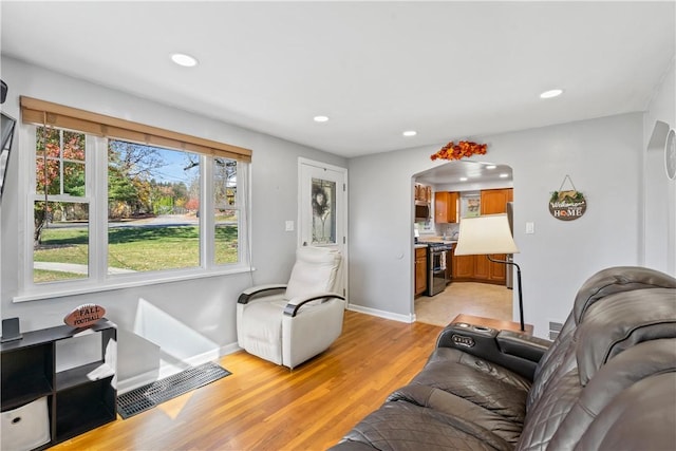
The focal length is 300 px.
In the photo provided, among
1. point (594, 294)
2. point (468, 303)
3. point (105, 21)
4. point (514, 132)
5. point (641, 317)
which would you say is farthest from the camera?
point (468, 303)

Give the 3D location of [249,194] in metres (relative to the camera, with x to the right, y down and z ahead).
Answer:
(-0.96, -0.33, 3.24)

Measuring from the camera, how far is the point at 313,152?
4066 millimetres

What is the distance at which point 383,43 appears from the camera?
5.64 ft

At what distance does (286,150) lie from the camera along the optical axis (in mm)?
3680

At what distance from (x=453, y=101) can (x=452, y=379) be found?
2.12 metres

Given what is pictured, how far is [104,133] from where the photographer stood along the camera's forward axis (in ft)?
7.29

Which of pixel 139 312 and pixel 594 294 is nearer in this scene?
pixel 594 294

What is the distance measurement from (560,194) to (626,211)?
53 cm

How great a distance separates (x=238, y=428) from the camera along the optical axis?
1.92 metres

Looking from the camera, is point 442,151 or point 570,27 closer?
point 570,27

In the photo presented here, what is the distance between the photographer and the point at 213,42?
1.71 m

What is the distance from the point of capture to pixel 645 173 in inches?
106

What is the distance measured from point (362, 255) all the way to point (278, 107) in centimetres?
258

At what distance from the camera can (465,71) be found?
2.02m

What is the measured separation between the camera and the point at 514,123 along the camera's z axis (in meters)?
3.05

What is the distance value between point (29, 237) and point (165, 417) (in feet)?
4.90

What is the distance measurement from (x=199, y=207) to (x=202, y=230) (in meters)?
0.23

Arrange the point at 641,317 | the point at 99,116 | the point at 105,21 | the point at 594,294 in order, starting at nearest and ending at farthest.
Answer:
1. the point at 641,317
2. the point at 594,294
3. the point at 105,21
4. the point at 99,116

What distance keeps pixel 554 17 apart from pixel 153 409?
340 centimetres

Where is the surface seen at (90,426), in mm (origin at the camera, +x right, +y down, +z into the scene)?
(-1573, 1274, 1899)

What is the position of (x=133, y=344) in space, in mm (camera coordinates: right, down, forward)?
(-1619, 945, 2369)

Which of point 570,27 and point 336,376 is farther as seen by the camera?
point 336,376
